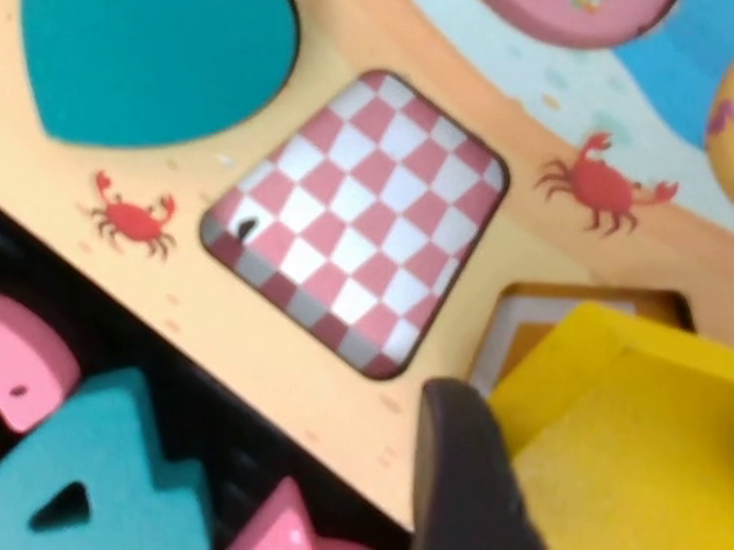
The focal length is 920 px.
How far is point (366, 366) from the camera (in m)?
0.130
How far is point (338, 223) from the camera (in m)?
0.128
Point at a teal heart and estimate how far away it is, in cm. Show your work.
Location: (162, 42)
Edges: (22, 9), (294, 9)
Apparent span = 294 - 22 = 272 px
True span ≈ 3.6 cm
Distance from the camera = focal length * true span / apparent span = 920 * 3.6 / 272 = 12.2 cm
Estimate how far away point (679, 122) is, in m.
0.124
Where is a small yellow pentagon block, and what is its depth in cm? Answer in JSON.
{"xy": [618, 415], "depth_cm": 11.0}
